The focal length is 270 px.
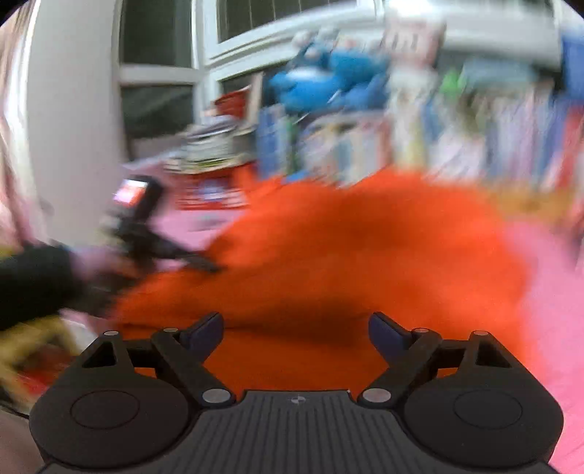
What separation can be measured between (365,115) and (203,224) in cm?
47.1

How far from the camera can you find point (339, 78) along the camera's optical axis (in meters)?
0.582

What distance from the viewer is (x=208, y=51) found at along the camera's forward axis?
827 millimetres

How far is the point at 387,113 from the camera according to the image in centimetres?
55.9

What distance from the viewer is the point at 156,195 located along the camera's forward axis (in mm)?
277

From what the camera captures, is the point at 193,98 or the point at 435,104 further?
the point at 193,98

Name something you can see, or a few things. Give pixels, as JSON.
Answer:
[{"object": "orange jacket", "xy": [347, 255]}]

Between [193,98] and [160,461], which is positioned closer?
[160,461]

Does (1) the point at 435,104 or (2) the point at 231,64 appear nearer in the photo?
(1) the point at 435,104

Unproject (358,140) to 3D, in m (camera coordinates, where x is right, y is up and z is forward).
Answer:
(0.150, 0.277, 0.632)

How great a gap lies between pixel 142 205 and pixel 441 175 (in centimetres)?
56.9

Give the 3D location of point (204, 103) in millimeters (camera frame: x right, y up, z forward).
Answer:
(-378, 602, 946)

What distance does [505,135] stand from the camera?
17.16 inches

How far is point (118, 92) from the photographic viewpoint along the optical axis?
0.634 metres

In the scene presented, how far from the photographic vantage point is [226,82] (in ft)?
2.948

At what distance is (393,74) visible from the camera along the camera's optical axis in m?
0.564

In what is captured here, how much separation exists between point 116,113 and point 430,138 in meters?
0.913

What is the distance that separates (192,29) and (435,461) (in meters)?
1.322
